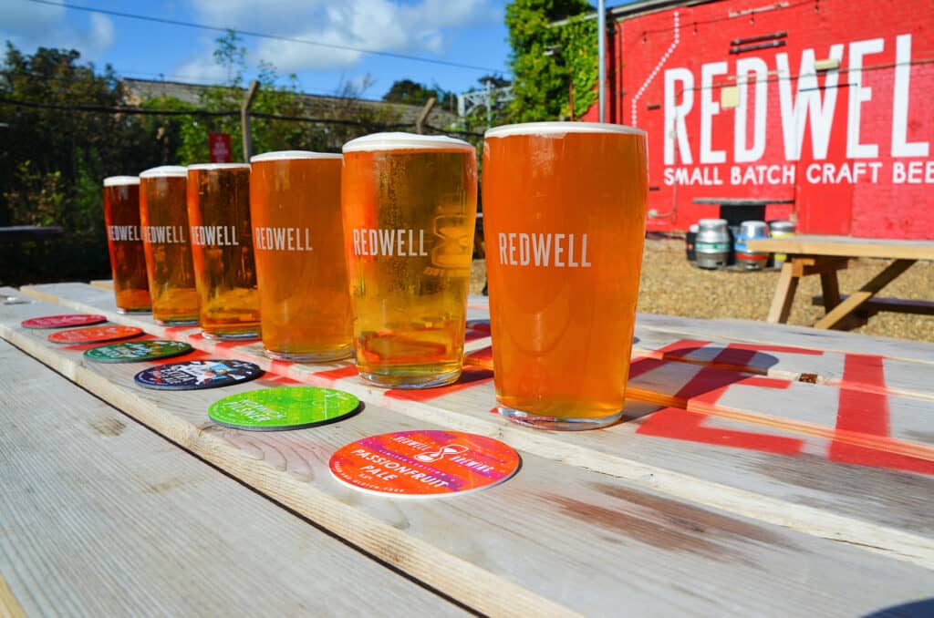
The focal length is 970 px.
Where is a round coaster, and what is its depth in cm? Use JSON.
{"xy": [424, 464], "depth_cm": 48.2}
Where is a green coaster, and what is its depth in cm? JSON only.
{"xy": [282, 407], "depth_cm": 57.2}
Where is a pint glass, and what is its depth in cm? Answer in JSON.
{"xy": [565, 268], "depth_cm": 51.9}
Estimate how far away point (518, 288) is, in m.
0.535
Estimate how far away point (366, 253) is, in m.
0.612
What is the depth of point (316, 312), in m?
0.701
